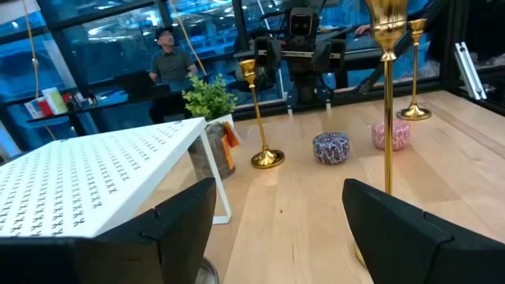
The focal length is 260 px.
- Work out how far left or right the gold candle stick holder at [387, 14] is from the claw. Reply in plain English.
- Measured sideways from the fingers, the position of the gold candle stick holder at [387, 14] is 8.7 centimetres right.
- To point directly at the gold candle stick holder at [387, 14], which way does the arm need to shift in the wrist camera view, upward or downward? Reply in plain English.
- In image space, the end effector points at the gold candle stick holder at [387, 14] after moving up.
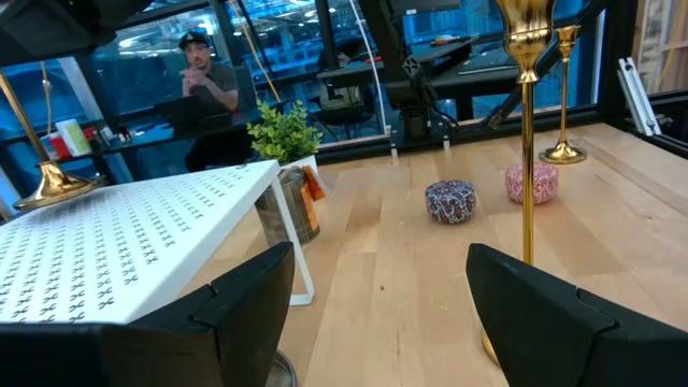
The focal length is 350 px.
- Work out how far left or right the gold candle stick holder at [519, 16] is from the claw. Reply in plain English.
- Measured sideways from the fingers, the position of the gold candle stick holder at [519, 16] is 8.4 centimetres right.
- To point directly at the gold candle stick holder at [519, 16], which way does the arm need to shift in the wrist camera view, upward or downward? Reply in plain English.
- In image space, the end effector points at the gold candle stick holder at [519, 16] after moving up.
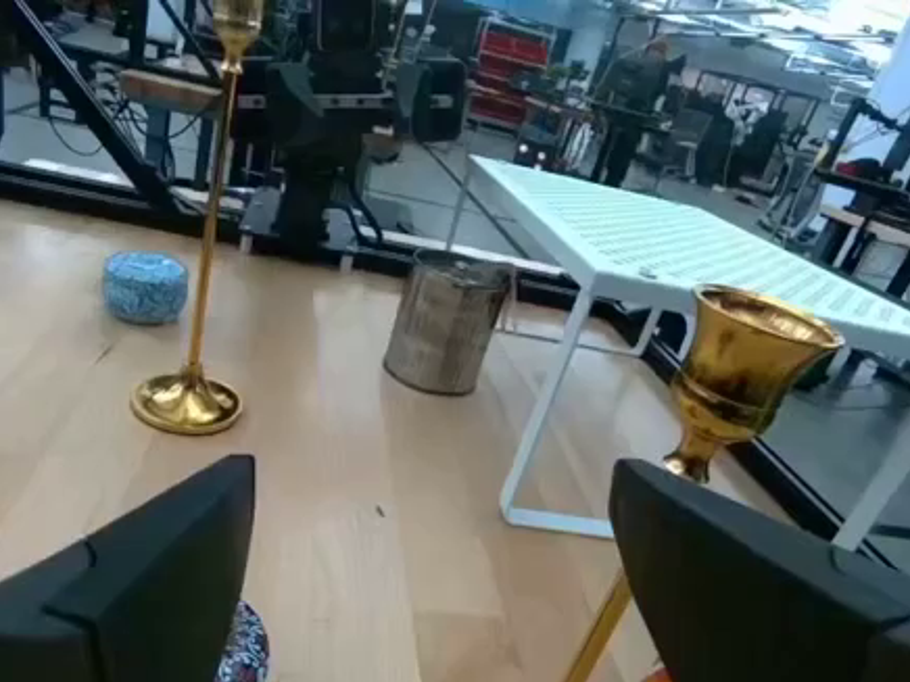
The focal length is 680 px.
- Work out how far left or right the tall shiny gold metal candlestick at [182, 403] is from the claw. Reply in plain English.
- Measured sideways from the fingers, the position of the tall shiny gold metal candlestick at [182, 403] is 12.6 centimetres left.
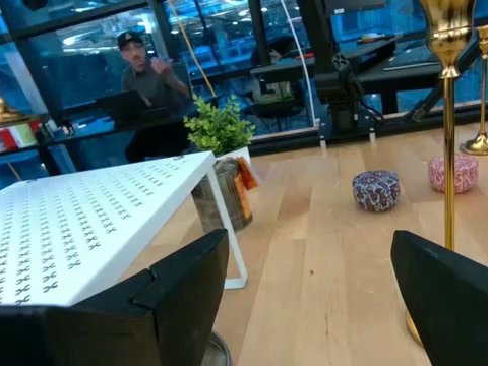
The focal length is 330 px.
- Work out how far left or right the gold candle stick holder at [452, 32] is from the claw. Reply in plain English.
- Measured sideways from the fingers, the position of the gold candle stick holder at [452, 32] is 9.0 centimetres right.
